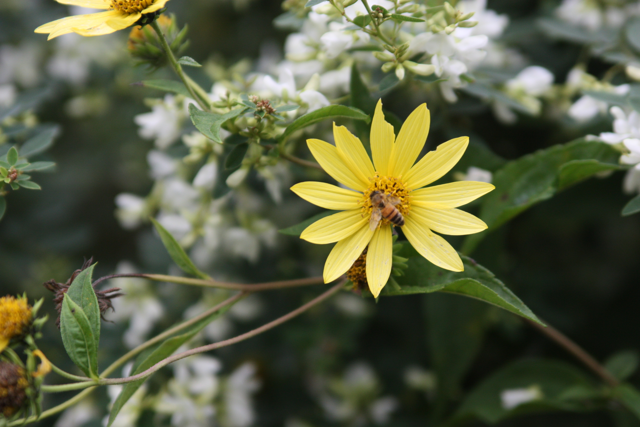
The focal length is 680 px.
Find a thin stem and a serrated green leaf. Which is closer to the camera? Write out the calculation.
Thin stem: pixel (237, 285), depth ≈ 20.6 cm
Serrated green leaf: pixel (457, 283), depth ≈ 17.9 cm
Comparison: 17.9 < 20.6
Closer to the camera: serrated green leaf
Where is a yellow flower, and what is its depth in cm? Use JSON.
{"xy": [391, 184], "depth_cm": 19.7}
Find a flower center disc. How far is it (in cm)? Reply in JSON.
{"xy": [388, 191], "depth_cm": 19.5}
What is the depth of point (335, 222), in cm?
19.4
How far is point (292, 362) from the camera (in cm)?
31.0
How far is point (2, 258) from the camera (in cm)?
32.2
